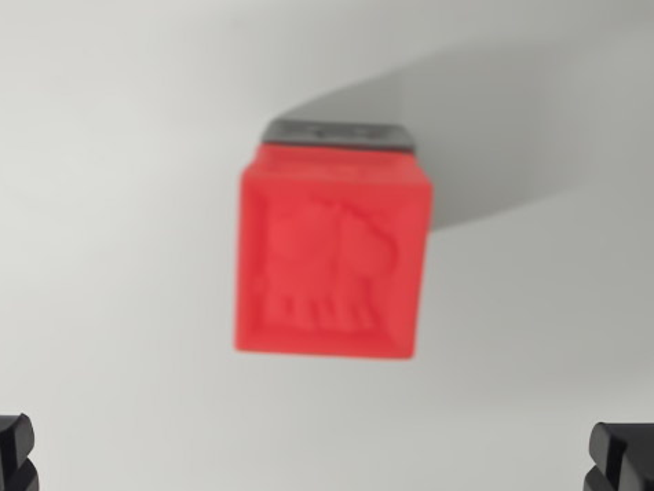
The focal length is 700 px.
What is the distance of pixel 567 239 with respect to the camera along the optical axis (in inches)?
12.20

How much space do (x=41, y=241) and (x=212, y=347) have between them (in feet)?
0.292

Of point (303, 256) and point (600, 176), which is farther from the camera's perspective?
point (600, 176)

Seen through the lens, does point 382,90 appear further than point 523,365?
No

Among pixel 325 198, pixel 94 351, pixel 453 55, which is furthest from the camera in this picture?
pixel 94 351

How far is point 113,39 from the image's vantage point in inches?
11.21

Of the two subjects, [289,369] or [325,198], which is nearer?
[325,198]

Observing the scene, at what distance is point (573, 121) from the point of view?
0.968ft

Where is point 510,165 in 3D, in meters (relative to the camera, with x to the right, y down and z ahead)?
(0.078, -0.034, 0.300)

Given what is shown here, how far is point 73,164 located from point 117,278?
0.054 meters

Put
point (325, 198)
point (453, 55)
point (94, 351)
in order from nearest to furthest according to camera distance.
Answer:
point (325, 198), point (453, 55), point (94, 351)

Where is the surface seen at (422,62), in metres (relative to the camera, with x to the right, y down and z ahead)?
(0.039, -0.075, 0.288)

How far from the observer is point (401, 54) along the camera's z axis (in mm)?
287

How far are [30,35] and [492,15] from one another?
18.6 cm

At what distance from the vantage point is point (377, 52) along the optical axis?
28.7cm

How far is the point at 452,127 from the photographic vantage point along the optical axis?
0.295 meters

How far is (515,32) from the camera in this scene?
11.21 inches

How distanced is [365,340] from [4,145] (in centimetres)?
18.7

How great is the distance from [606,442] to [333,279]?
0.353ft

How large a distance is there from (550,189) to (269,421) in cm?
16.8

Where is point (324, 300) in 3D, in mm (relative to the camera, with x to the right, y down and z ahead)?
(-1, 16, 204)

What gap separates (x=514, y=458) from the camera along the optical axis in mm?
342

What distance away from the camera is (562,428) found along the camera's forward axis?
0.337 meters
